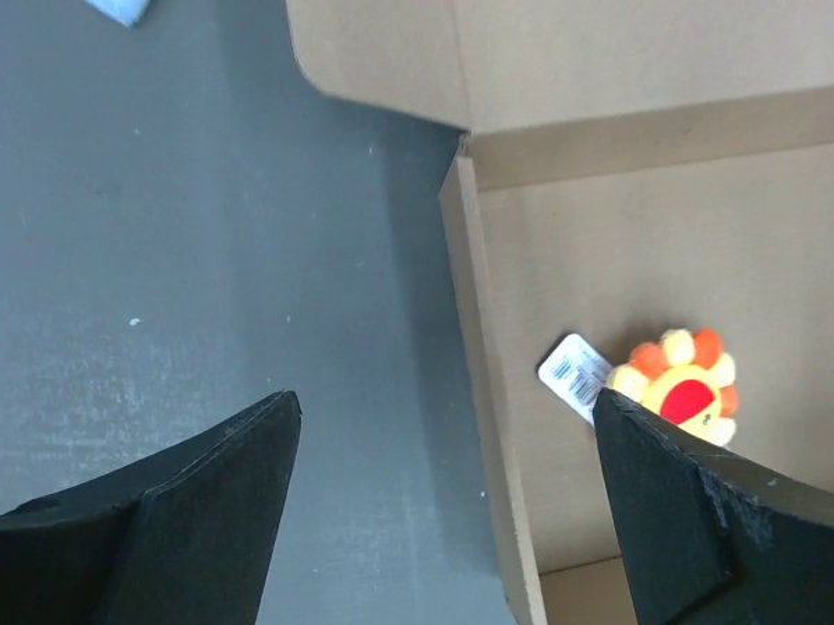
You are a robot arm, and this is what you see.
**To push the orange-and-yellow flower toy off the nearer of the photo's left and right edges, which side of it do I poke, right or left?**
left

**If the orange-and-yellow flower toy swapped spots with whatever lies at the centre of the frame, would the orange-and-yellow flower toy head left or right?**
left

